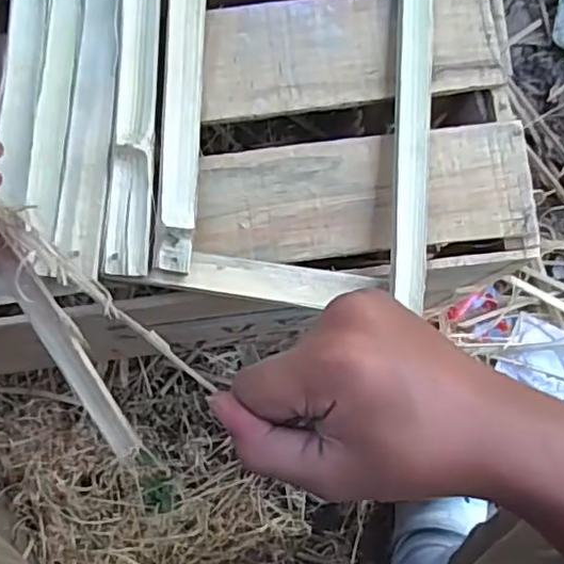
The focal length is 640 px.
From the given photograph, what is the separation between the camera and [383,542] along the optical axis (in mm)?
777

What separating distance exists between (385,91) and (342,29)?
0.059 metres

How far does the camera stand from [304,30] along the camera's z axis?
537 mm

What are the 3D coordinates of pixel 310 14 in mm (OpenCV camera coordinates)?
(20, -206, 540)

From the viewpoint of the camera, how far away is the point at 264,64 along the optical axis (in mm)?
529

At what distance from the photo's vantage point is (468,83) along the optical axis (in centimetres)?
53.8

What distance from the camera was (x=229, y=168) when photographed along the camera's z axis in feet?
1.671

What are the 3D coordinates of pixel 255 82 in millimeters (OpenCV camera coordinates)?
(-23, -151, 525)

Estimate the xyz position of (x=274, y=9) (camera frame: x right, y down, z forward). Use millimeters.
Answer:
(-9, -210, 539)

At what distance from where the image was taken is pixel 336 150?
52.0 centimetres

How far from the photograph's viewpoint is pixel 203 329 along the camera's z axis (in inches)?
29.73

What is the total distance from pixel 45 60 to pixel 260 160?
0.177m

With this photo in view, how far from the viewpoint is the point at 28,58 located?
495mm

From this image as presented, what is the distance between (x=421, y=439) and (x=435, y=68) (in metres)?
0.383

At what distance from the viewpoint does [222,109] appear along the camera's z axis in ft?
1.699
